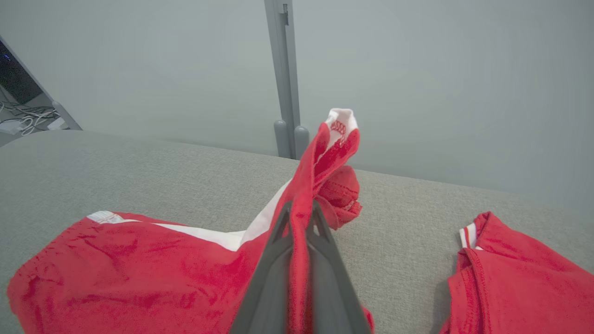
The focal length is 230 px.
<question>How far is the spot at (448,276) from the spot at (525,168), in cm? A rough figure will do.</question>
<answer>49 centimeters</answer>
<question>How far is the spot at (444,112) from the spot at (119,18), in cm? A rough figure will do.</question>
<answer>82 centimeters</answer>
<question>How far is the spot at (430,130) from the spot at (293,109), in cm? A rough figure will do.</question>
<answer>34 centimeters</answer>
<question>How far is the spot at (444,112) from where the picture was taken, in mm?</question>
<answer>473 millimeters</answer>
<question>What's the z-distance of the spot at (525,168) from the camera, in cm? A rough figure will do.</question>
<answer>50 centimeters</answer>
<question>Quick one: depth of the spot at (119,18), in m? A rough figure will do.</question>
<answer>0.56 meters</answer>
